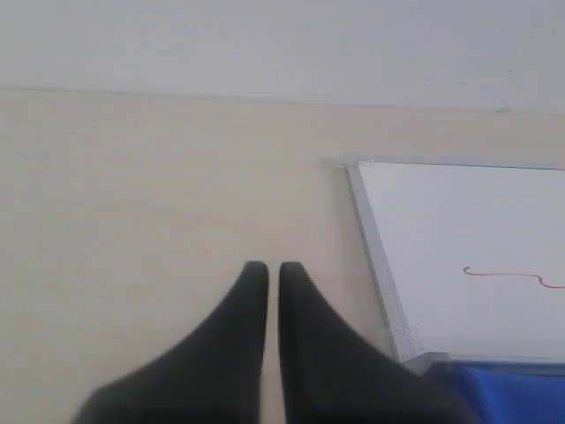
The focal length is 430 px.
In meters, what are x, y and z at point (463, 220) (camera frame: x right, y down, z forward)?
(0.180, 0.028, 0.431)

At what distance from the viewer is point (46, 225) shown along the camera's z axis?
1.344 ft

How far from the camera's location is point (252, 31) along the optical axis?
24.11 inches

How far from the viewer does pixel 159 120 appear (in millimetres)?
594

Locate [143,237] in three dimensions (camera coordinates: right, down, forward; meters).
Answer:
(-0.127, 0.041, 0.401)

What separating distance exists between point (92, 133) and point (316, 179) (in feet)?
0.96

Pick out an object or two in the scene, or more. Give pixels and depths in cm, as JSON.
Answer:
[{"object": "blue cloth", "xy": [512, 396], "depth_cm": 24.8}, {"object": "whiteboard", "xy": [459, 239], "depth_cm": 40.7}]

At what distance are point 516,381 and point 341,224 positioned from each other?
0.662 feet

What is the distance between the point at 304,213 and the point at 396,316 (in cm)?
14.5

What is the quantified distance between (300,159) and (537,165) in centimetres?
28.2

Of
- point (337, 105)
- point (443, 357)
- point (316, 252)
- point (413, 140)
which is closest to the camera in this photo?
point (443, 357)

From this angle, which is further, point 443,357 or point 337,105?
point 337,105

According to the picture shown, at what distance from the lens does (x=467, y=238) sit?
0.41 meters

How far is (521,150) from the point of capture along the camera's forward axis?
1.854 feet

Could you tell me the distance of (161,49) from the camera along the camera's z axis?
2.073ft

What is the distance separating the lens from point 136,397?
0.05 m

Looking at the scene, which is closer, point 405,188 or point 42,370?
point 42,370

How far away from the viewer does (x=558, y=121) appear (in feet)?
2.13
